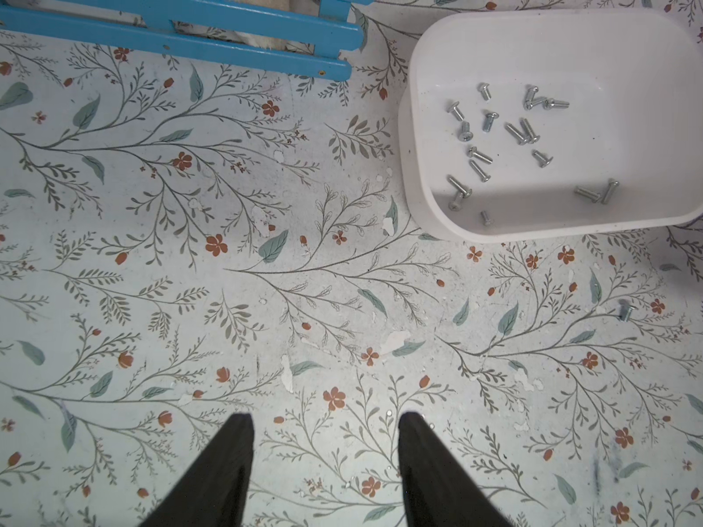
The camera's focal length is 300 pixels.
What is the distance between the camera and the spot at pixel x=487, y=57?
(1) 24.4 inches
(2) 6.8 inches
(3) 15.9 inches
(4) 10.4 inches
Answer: (4)
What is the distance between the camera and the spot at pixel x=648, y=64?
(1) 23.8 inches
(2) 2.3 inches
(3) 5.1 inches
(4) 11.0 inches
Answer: (4)
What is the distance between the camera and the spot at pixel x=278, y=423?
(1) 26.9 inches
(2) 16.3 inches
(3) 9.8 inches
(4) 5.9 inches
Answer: (3)
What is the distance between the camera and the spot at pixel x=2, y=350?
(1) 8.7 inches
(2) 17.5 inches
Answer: (1)
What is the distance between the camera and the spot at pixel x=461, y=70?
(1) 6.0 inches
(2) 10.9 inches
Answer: (2)
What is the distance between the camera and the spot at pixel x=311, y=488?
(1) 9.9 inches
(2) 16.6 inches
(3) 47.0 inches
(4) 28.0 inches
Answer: (1)
